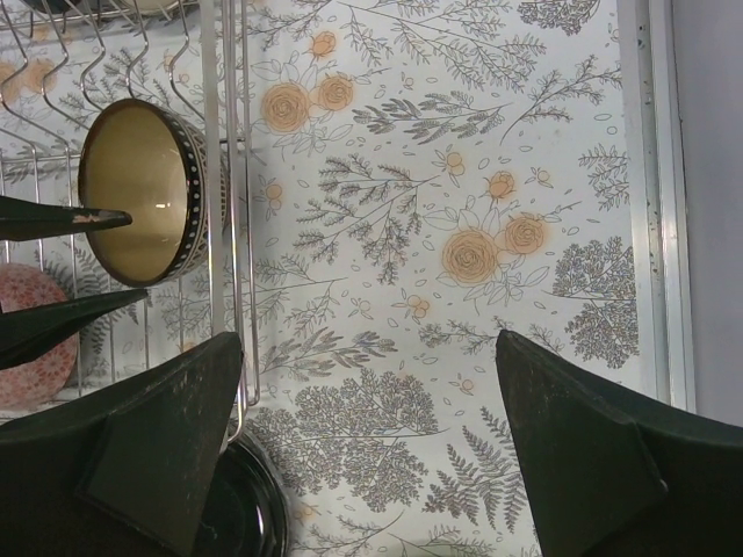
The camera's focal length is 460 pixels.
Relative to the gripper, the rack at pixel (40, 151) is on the left.
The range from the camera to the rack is 0.386 m.
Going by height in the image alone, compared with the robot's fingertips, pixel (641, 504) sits lower.
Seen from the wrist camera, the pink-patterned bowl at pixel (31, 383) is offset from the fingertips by 0.249 m left.
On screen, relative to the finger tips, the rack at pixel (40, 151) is higher.
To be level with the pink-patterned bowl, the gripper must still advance 0.074 m.
